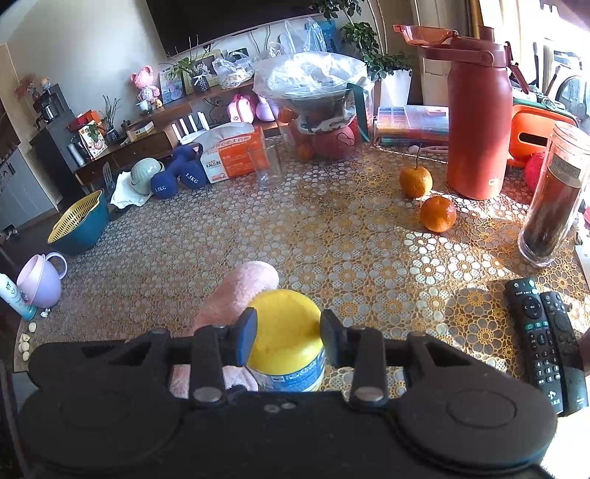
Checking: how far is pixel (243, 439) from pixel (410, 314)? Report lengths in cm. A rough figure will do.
26
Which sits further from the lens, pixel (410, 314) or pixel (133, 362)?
pixel (410, 314)
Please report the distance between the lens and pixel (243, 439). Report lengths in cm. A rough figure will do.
4
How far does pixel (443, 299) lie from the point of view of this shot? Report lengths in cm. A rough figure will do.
26
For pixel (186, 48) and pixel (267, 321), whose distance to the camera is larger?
pixel (186, 48)
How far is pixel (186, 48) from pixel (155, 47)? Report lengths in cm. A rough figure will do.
32
